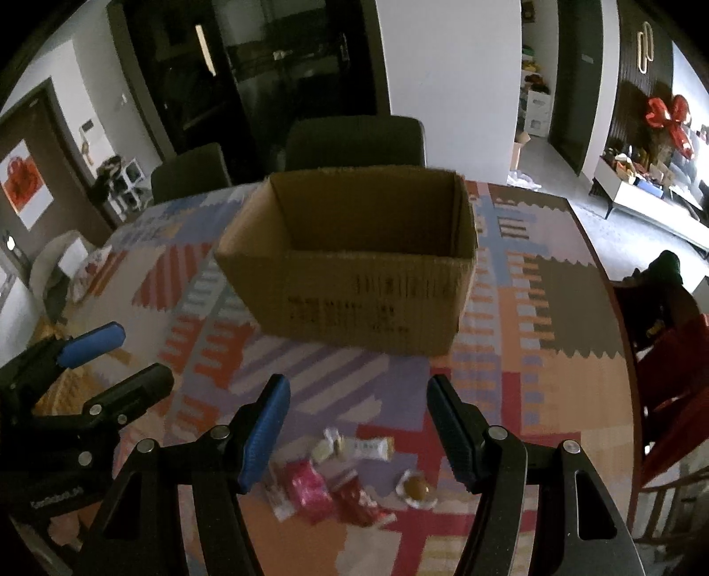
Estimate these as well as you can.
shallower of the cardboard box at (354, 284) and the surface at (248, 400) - The cardboard box at (354, 284).
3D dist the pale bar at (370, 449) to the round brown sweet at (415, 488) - 0.062 meters.
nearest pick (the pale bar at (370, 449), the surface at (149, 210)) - The pale bar at (370, 449).
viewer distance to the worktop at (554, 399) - 0.243 meters.
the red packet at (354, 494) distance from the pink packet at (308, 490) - 0.044 meters.
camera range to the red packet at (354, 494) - 0.213 meters.
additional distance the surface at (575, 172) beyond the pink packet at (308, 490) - 1.598 meters.
